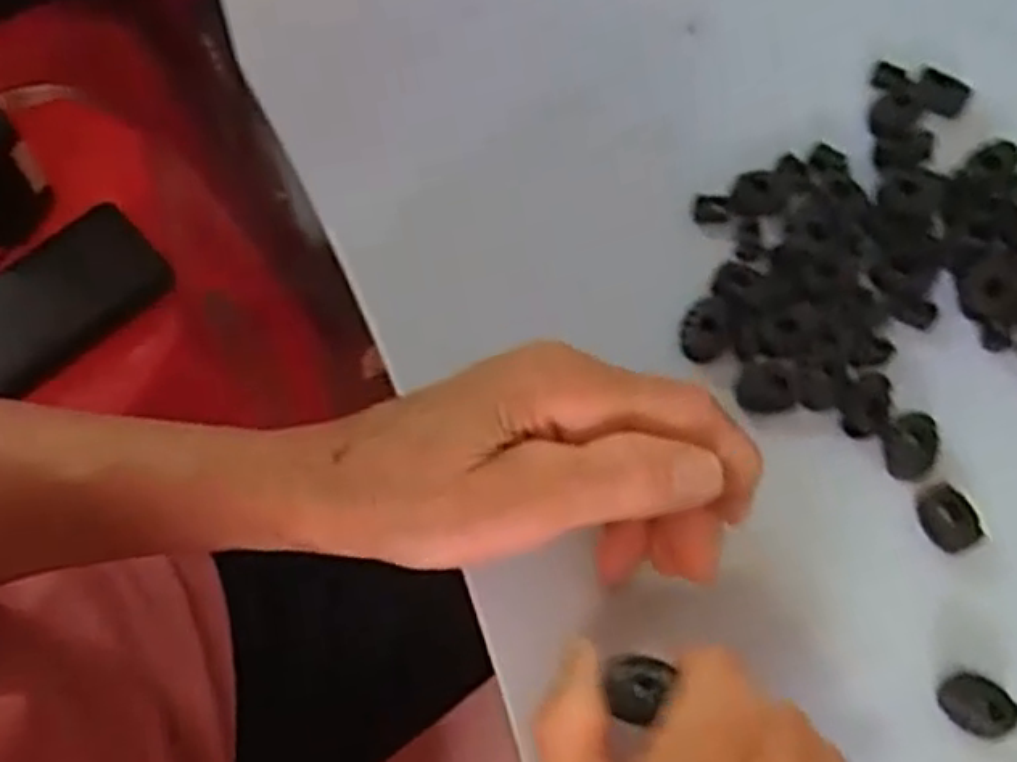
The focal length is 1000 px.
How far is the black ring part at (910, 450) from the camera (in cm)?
32.6
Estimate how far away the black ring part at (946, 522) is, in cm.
31.6
